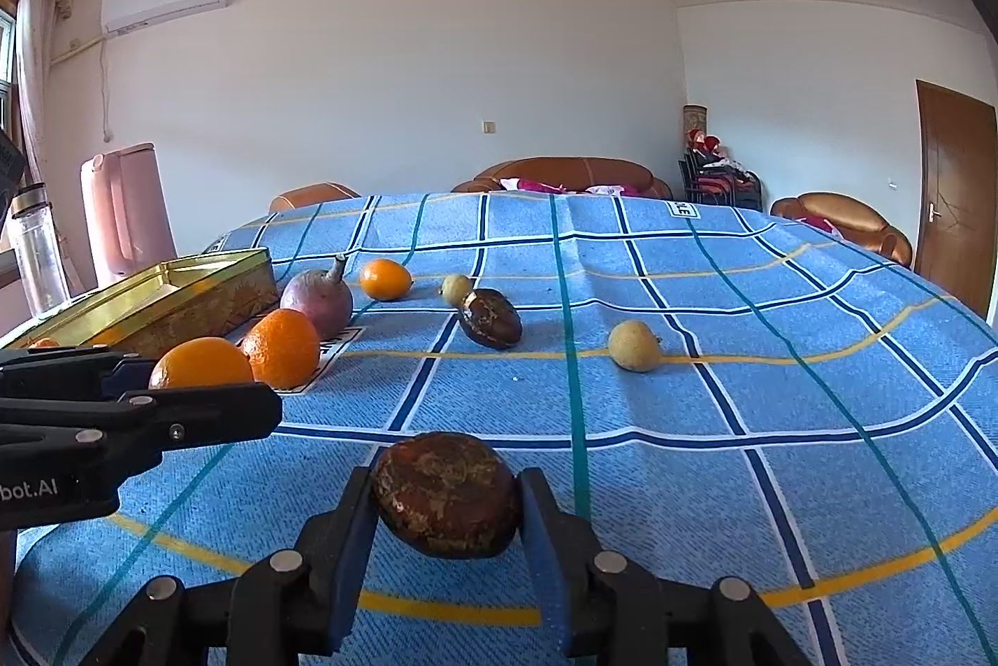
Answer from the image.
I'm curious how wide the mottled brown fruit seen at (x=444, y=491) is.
Somewhere near 3.7 centimeters.
